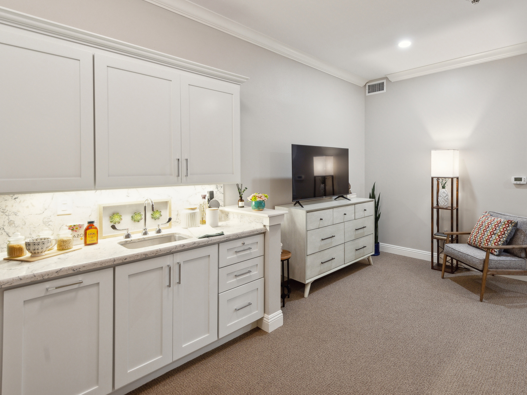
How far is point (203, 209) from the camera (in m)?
2.527
